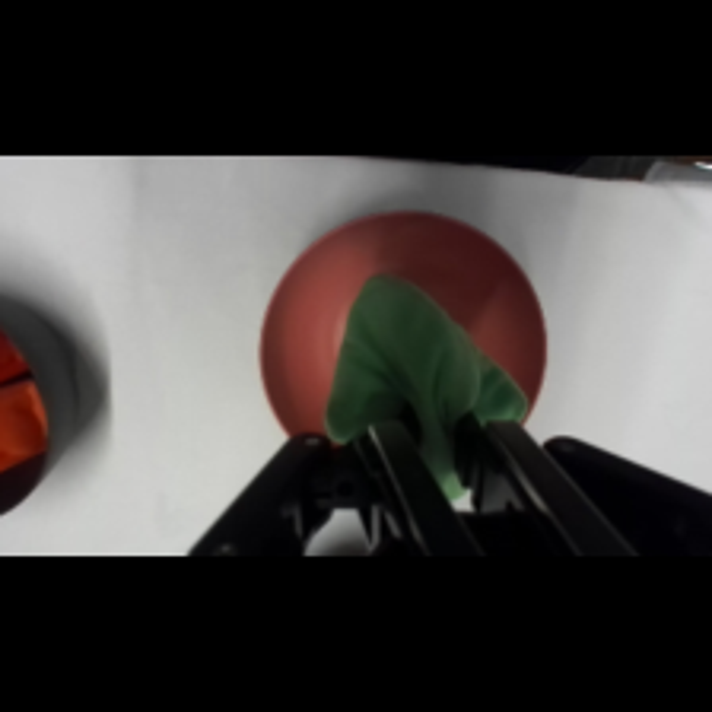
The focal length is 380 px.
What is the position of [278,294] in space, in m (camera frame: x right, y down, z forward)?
(-0.047, -0.040, 0.228)

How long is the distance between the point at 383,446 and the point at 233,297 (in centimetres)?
22.2

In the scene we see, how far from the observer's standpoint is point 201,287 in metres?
0.29

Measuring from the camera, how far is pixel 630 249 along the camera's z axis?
275mm

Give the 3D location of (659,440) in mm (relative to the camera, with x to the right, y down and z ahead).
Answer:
(241, 64, 307)

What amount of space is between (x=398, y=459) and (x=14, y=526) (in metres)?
0.41

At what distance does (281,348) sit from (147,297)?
0.12 m

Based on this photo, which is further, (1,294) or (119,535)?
(119,535)

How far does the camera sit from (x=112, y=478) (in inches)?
12.80

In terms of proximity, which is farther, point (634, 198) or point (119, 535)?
point (119, 535)

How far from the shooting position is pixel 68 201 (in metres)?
0.28

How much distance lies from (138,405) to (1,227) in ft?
0.53

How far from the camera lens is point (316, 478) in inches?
4.22

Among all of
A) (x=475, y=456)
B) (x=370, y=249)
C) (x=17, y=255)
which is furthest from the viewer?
(x=17, y=255)

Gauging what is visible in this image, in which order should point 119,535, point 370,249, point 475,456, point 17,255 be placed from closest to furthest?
point 475,456
point 370,249
point 17,255
point 119,535

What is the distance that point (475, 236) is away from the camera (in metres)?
0.23

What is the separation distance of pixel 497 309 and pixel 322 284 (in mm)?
120

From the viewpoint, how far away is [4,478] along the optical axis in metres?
0.29

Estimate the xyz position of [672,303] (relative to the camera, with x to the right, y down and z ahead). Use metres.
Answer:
(0.232, -0.042, 0.283)

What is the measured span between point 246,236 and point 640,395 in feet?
1.06

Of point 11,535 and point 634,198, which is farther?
point 11,535

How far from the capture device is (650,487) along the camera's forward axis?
9.3 cm

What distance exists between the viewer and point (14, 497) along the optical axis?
27.1 cm
